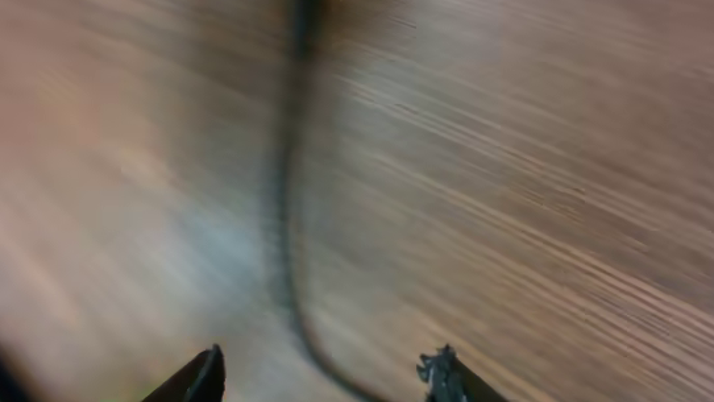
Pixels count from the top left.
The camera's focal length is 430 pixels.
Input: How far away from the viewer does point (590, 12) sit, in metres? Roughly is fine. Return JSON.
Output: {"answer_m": 0.13}
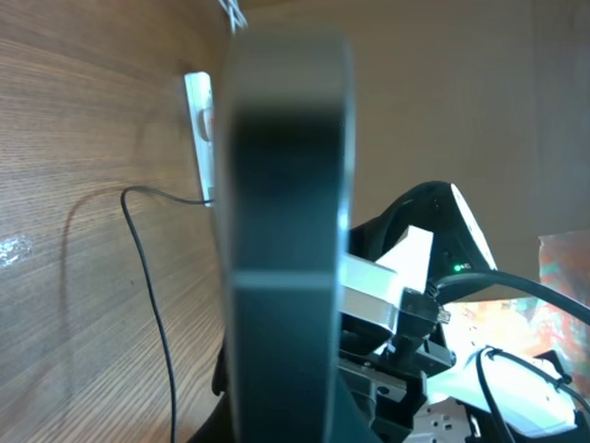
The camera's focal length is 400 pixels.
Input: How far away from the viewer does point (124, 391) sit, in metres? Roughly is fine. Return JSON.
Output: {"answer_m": 0.38}
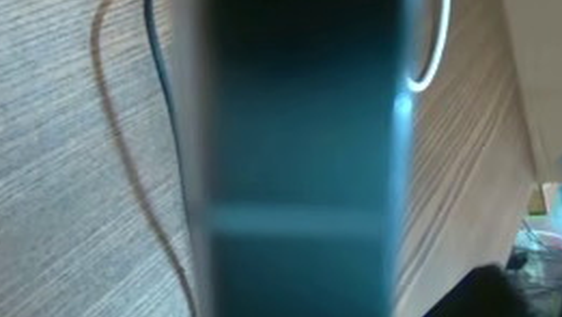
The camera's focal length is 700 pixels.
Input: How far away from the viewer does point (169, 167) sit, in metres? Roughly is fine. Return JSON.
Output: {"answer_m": 0.33}
